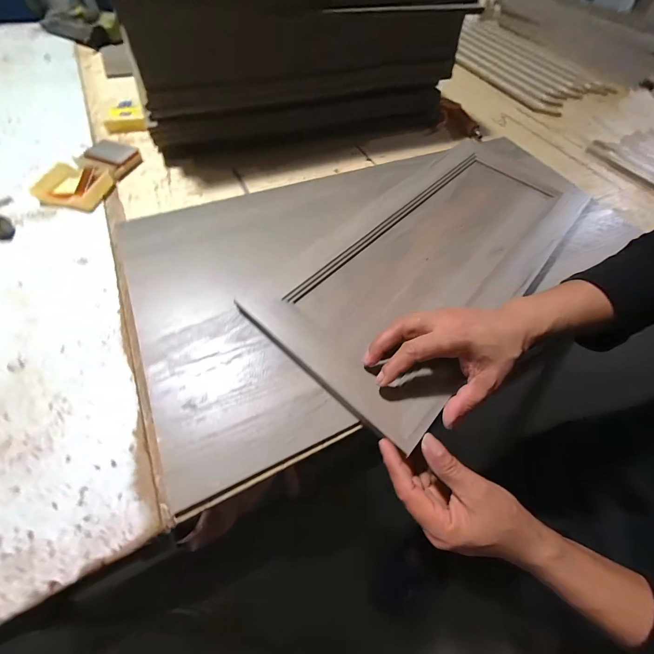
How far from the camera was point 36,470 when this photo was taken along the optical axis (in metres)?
0.24

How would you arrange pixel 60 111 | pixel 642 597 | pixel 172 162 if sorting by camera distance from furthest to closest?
pixel 60 111 → pixel 172 162 → pixel 642 597

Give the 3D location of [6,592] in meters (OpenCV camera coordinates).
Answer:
(-0.223, 0.185, 0.206)

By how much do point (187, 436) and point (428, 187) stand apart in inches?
18.70

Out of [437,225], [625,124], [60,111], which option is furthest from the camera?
[625,124]

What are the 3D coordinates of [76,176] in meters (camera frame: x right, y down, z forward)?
(-0.367, -0.221, 0.434)

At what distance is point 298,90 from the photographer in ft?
1.53

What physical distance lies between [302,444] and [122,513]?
15.0 centimetres

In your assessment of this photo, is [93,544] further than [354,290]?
No

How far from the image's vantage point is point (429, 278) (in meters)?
0.38

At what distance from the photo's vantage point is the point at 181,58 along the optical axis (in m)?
0.38

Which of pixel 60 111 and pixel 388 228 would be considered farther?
pixel 60 111

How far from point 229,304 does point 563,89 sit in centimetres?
99.4

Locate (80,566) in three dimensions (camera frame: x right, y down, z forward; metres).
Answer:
(-0.180, 0.175, 0.216)

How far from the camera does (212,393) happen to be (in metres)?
0.29

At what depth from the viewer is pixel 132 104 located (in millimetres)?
525

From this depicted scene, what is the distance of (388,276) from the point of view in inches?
14.67

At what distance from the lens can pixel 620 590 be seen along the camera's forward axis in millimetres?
218

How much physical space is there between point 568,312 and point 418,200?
0.27 metres

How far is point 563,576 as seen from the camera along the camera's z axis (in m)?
0.22

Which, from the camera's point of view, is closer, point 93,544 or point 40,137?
point 93,544

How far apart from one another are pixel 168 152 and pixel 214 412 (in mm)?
431

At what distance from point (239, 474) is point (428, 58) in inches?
27.63
